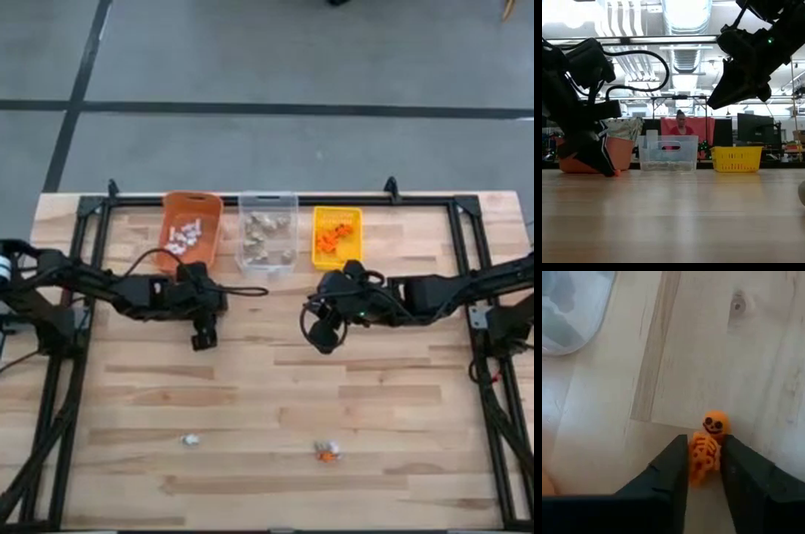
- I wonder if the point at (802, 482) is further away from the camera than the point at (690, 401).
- no
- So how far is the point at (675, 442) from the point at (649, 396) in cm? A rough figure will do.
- ~3 cm
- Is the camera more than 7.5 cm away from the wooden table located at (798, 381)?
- yes
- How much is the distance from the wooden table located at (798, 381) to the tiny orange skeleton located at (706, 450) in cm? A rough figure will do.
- ~5 cm
